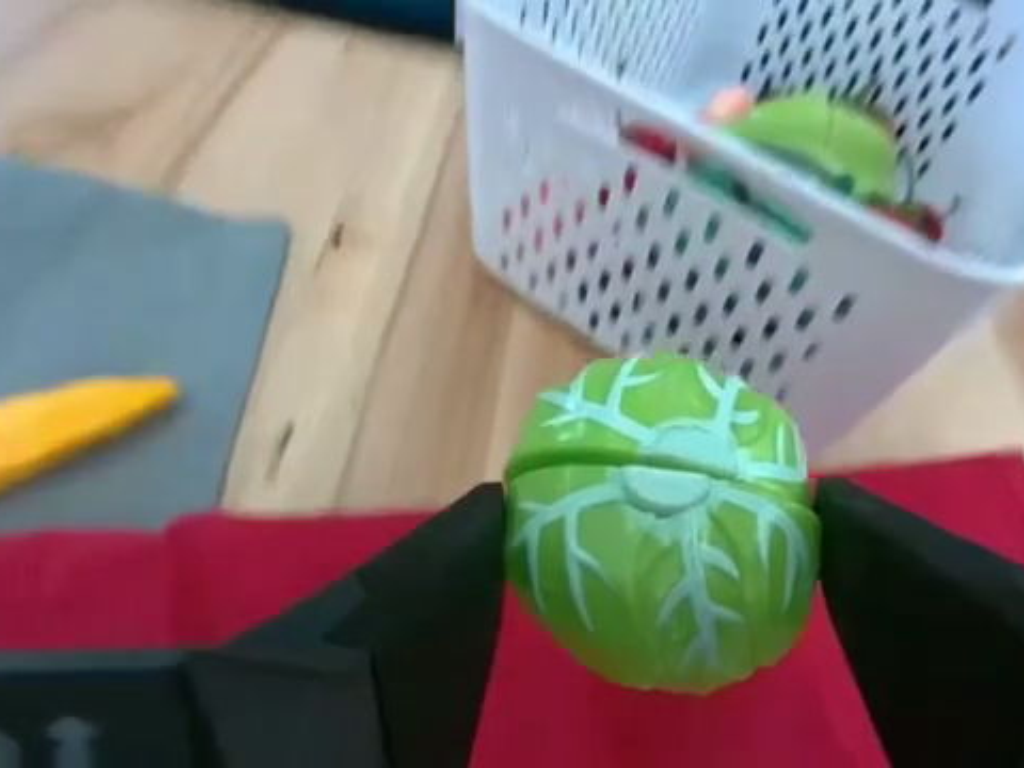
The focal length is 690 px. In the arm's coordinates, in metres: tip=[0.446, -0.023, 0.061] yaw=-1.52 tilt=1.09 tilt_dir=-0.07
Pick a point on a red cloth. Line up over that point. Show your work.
Red cloth: at (43, 589)
Spot straight below the gripper: (657, 511)
Error right in the picture ≈ -0.106 m
Error up in the picture ≈ 0.000 m
Picture right, in the arm's axes = (cos(yaw), sin(yaw)) = (cos(-1.52), sin(-1.52)) = (0.051, -0.999)
Picture up, in the arm's axes = (-sin(yaw), cos(yaw)) = (0.999, 0.051)
Move = error right × picture right + error up × picture up = -0.106 × (0.051, -0.999) + 0.000 × (0.999, 0.051) = (-0.005, 0.106) m
New position = tip + move = (0.446, -0.023) + (-0.005, 0.106) = (0.441, 0.083) m
Distance to move = √((-0.005)² + 0.106²) = 0.106 m
Lined up to begin with (within 0.02 m)? 0.106 ≥ 0.02, so no
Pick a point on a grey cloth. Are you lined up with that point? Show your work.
Grey cloth: at (77, 280)
Spot straight below the gripper: (657, 511)
Error right in the picture ≈ -0.139 m
Error up in the picture ≈ 0.085 m
Picture right, in the arm's axes = (cos(yaw), sin(yaw)) = (cos(-1.52), sin(-1.52)) = (0.051, -0.999)
Picture up, in the arm's axes = (-sin(yaw), cos(yaw)) = (0.999, 0.051)
Move = error right × picture right + error up × picture up = -0.139 × (0.051, -0.999) + 0.085 × (0.999, 0.051) = (0.078, 0.143) m
New position = tip + move = (0.446, -0.023) + (0.078, 0.143) = (0.524, 0.120) m
Distance to move = √(0.078² + 0.143²) = 0.163 m
Lined up (within 0.02 m)? 0.163 ≥ 0.02, so no
